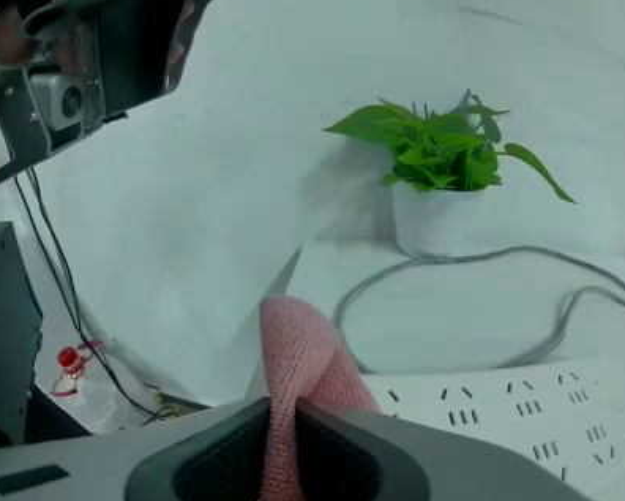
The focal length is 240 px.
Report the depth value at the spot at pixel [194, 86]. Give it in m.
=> ~0.294 metres.
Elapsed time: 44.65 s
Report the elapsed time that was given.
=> 44.65 s
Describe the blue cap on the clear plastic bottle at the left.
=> The cap on that bottle is red, not blue.
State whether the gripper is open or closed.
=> The gripper is closed on a pink cloth.
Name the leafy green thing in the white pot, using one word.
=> Plant
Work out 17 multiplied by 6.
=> It's 102
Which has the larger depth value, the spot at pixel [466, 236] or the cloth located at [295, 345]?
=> The spot at pixel [466, 236].
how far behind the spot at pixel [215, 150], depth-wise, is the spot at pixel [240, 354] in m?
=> ~0.201 metres.
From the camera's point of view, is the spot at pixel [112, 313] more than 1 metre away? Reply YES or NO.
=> NO.
